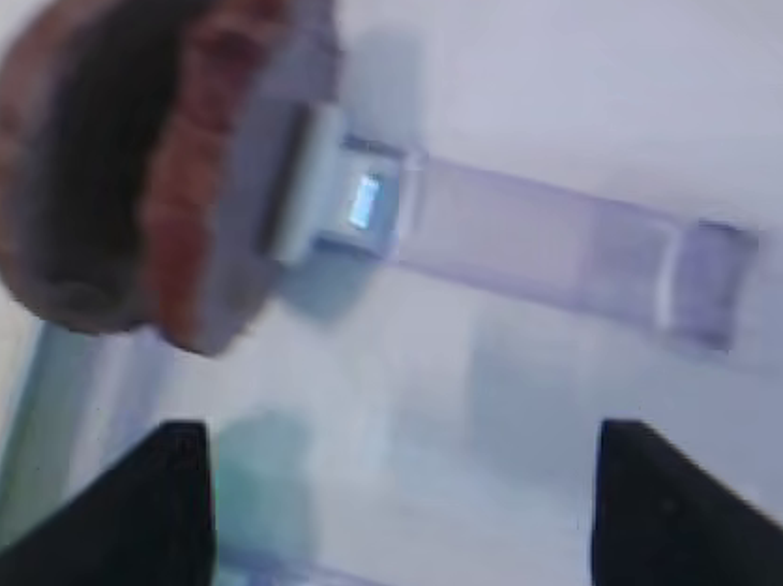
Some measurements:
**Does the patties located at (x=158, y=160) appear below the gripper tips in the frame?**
no

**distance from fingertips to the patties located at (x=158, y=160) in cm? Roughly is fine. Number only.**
8

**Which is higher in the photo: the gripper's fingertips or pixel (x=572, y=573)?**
the gripper's fingertips

